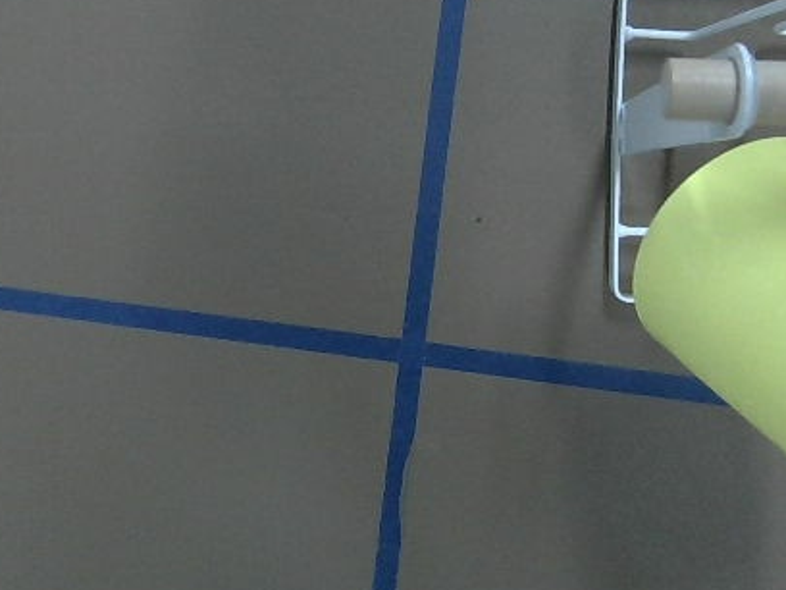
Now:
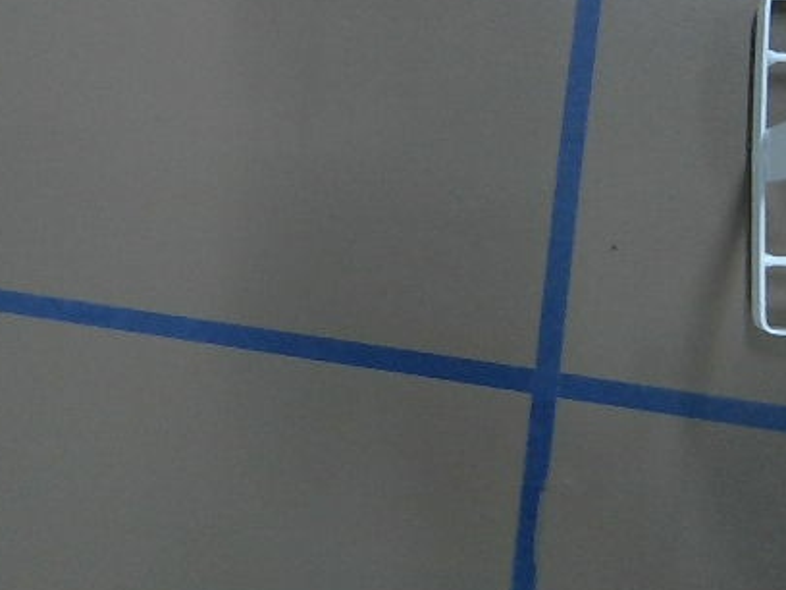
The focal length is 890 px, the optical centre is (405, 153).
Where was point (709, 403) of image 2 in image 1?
[568, 369]
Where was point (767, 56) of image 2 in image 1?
[625, 32]
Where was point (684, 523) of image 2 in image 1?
[543, 484]
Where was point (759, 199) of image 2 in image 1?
[616, 171]
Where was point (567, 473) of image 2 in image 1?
[432, 438]
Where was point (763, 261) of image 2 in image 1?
[617, 231]
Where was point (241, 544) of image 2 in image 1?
[115, 514]
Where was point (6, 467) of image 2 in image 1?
out of view
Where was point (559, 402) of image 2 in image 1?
[424, 370]
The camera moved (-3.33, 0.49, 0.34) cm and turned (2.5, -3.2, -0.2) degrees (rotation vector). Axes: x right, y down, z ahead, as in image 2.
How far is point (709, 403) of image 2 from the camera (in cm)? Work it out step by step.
In image 1: (568, 369)
Lens distortion: small
Corrected for the turn = (568, 369) rotated by (-2.5, 3.2, 0.2) degrees = (621, 414)
Disparity in x = 621 - 709 = -88 px
Pixels from centre = 621 - 405 = 216 px
Depth = (focal length * move right - pixels from centre * move ahead) / disparity = (890 * (-3.33) - 216 * 0.34) / (-88) = (-2963.7 - 73.44) / (-88) = -3037.14 / (-88) = 34.5 cm
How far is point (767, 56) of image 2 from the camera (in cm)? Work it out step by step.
In image 1: (625, 32)
Lens distortion: small
Corrected for the turn = (625, 32) rotated by (-2.5, 3.2, 0.2) degrees = (678, 71)
Disparity in x = 678 - 767 = -89 px
Pixels from centre = 678 - 405 = 273 px
Depth = (focal length * move right - pixels from centre * move ahead) / disparity = (890 * (-3.33) - 273 * 0.34) / (-89) = (-2963.7 - 92.82) / (-89) = -3056.52 / (-89) = 34.3 cm
